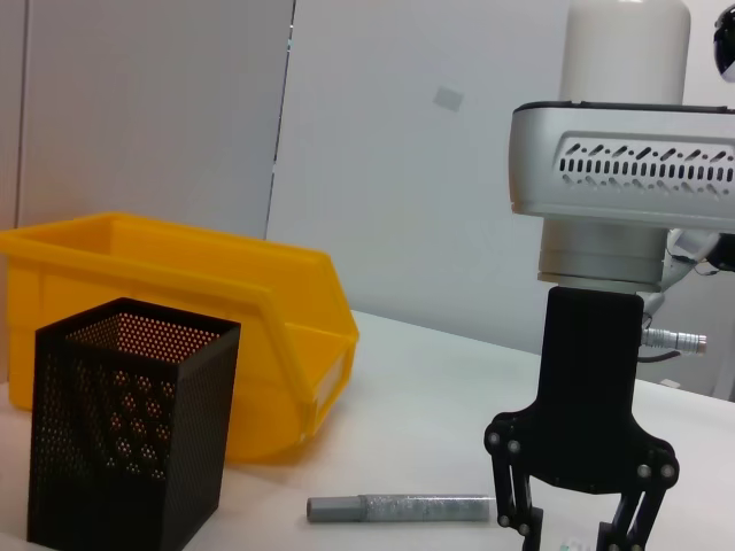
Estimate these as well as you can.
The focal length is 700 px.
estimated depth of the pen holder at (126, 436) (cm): 32.5
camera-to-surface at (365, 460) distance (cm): 48.8
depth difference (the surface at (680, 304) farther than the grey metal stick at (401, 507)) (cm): 190.6
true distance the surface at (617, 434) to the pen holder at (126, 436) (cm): 21.6
